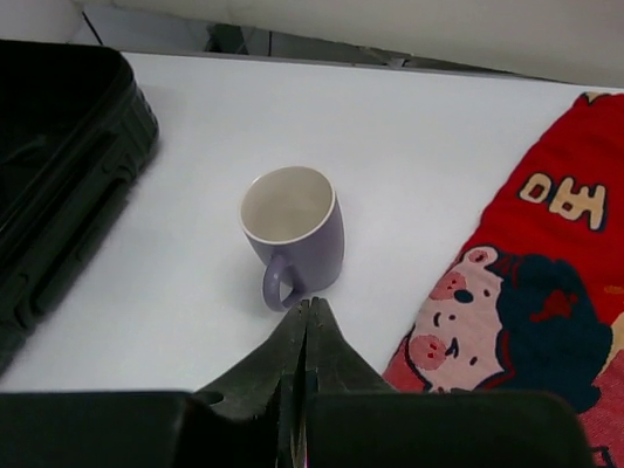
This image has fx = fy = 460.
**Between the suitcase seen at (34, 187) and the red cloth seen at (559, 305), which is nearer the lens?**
red cloth

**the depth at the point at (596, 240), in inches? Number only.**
14.8

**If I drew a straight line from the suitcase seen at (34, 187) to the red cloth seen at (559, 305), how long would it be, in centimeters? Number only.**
46.4

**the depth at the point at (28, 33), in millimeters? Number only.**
811

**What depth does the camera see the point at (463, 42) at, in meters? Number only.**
0.579

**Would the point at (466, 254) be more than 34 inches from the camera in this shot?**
No

